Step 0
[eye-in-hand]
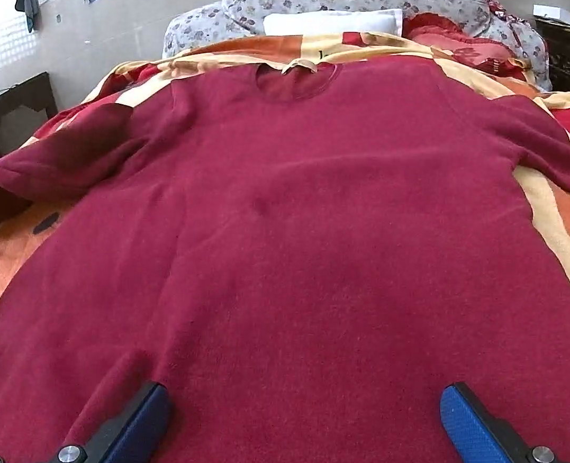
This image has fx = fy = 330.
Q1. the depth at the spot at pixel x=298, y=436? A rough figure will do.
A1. Around 4 inches.

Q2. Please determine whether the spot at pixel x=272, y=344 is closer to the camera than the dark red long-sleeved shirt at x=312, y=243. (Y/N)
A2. Y.

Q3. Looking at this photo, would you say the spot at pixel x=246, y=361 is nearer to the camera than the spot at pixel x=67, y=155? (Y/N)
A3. Y.

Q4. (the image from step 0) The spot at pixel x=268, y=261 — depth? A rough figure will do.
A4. Around 6 inches.

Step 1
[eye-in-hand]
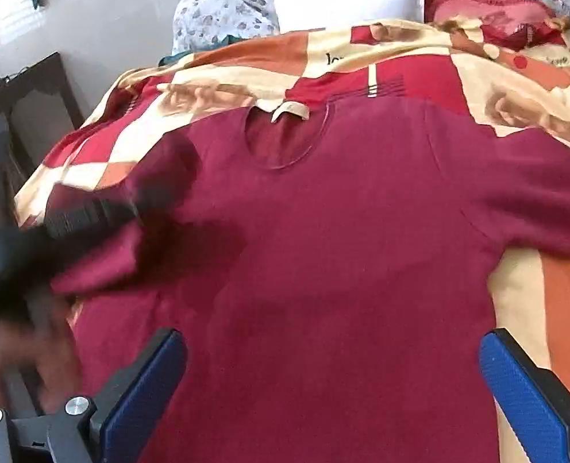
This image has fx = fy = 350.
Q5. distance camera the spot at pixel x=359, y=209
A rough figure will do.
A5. Around 11 inches.

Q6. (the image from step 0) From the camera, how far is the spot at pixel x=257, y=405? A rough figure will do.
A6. Around 4 inches.

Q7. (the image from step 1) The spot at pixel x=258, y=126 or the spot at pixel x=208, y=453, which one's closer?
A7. The spot at pixel x=208, y=453.

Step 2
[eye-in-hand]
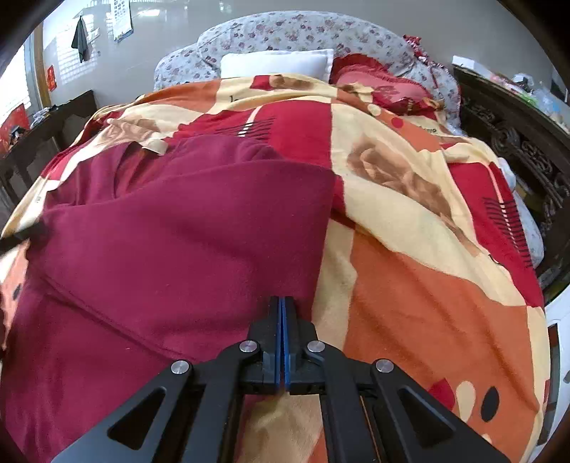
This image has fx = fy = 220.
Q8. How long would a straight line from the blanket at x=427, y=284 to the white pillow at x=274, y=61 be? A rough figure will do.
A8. Around 30 inches.

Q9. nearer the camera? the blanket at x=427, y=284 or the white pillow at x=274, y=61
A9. The blanket.

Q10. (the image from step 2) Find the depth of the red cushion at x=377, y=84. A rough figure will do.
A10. Around 21 inches.

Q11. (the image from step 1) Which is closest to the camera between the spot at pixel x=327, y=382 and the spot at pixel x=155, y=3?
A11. The spot at pixel x=327, y=382.

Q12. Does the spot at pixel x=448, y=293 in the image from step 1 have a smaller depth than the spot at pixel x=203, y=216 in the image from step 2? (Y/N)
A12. N.

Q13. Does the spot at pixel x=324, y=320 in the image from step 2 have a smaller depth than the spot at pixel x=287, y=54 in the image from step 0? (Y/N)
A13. Y.

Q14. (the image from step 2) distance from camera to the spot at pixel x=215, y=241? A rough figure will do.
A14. Around 5 inches.

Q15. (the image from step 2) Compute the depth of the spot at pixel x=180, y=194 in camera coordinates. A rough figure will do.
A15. Around 6 inches.

